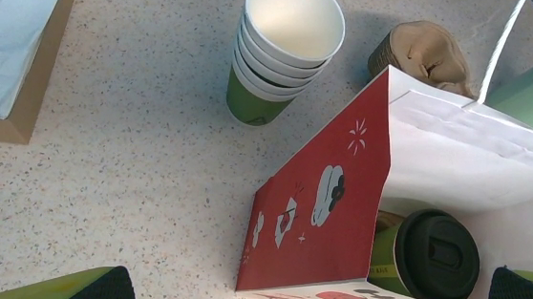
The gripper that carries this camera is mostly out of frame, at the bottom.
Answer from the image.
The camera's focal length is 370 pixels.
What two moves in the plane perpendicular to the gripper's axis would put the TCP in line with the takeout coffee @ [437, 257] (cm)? Go 11 cm to the right and 16 cm down.
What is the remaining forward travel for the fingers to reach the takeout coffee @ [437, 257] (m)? Approximately 0.18 m.
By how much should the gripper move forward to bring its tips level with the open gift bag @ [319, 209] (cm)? 12 cm in the pointing direction.
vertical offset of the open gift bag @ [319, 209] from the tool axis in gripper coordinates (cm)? For the arm to point straight at the open gift bag @ [319, 209], its up/down shift in the gripper frame is 6 cm down.
